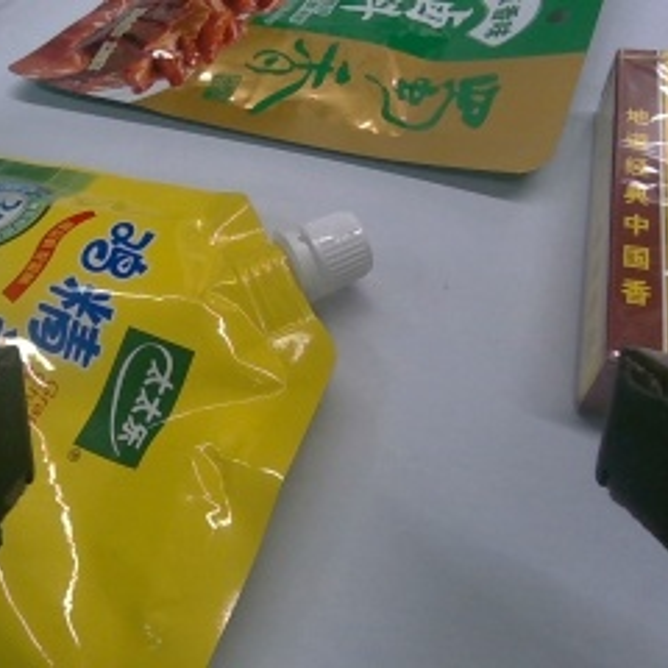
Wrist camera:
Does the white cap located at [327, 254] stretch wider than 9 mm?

Yes

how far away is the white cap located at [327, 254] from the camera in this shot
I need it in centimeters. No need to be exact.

16 cm or so.

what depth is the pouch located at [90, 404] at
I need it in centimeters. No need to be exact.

Looks like 15 cm.

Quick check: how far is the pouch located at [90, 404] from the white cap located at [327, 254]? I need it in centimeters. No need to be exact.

They're about 7 cm apart.

